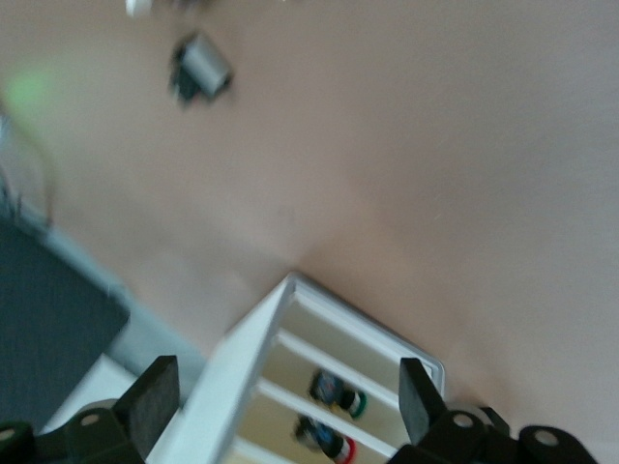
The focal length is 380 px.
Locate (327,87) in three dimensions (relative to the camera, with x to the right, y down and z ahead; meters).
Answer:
(0.013, -0.130, 0.326)

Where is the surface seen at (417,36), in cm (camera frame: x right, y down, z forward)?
(7.7, -14.8, 27.5)

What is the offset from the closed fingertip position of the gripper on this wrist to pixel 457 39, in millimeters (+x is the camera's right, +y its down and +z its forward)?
(115, -204, 103)

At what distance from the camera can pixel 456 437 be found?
0.320ft

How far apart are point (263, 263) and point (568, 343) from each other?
1.322 ft

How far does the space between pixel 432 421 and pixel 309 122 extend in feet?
0.97

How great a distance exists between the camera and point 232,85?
0.36m

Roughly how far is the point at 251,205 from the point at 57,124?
27.9 centimetres

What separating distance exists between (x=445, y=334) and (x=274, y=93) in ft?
1.28

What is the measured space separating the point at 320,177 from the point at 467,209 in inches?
5.95

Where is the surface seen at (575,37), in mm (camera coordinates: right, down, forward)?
(173, -131, 245)

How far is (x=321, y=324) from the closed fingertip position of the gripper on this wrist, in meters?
0.39

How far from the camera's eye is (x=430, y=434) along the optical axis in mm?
100

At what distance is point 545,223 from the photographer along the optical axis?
0.35m

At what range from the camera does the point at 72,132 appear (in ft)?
1.59

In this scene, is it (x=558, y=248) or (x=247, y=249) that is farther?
(x=247, y=249)

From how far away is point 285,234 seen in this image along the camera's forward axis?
1.584 ft

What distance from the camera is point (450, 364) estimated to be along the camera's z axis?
57.0 cm

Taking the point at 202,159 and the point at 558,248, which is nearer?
the point at 558,248

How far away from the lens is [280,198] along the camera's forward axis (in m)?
0.44

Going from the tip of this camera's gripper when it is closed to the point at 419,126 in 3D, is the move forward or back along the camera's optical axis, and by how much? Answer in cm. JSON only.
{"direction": "forward", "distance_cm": 15.8}

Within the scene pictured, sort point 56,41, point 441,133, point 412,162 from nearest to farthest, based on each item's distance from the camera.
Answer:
point 441,133 < point 412,162 < point 56,41

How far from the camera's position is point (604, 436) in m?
0.57

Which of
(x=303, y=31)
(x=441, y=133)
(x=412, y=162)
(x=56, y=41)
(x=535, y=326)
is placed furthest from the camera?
(x=535, y=326)

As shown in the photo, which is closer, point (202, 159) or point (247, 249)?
point (202, 159)

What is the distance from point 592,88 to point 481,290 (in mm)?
242

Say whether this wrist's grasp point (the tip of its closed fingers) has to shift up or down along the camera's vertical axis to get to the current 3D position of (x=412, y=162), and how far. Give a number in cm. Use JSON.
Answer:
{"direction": "up", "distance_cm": 13.1}
